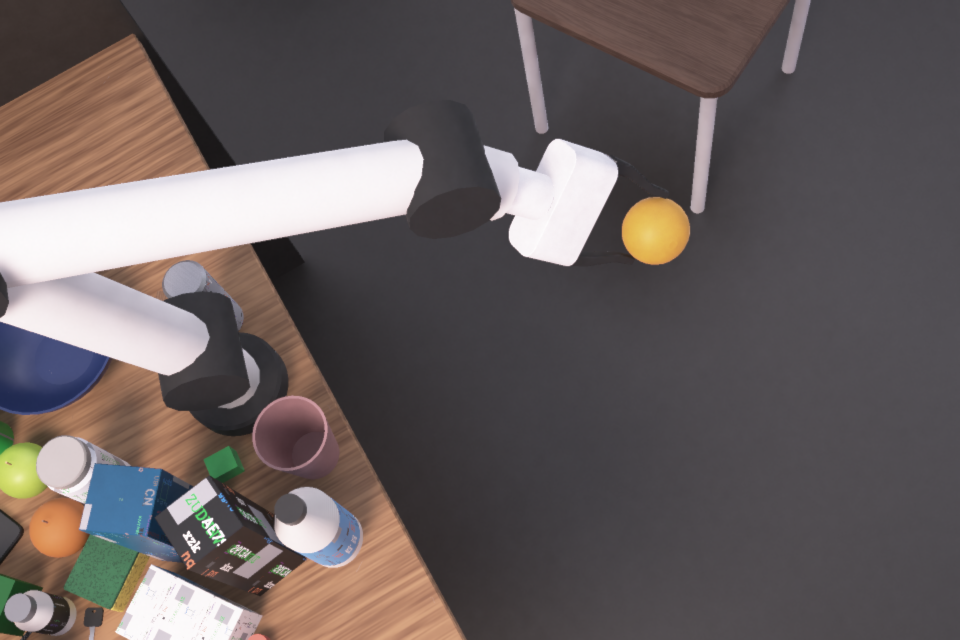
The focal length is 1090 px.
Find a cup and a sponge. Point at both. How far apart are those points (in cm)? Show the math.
Cup: pixel (295, 438), depth ≈ 128.6 cm
Sponge: pixel (106, 573), depth ≈ 123.3 cm
Gap in the image plane ≈ 25.2 cm
Depth gap = 128.6 − 123.3 = 5.3 cm
Total distance = √(gap in the image plane² + depth gap²) = √(25.2² + 5.3²) = 25.8 cm
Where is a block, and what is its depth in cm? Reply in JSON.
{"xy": [224, 464], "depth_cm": 127.2}
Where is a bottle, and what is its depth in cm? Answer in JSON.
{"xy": [41, 612], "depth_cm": 119.3}
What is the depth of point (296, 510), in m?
1.083
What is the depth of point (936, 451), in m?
1.991
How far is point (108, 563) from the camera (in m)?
1.237
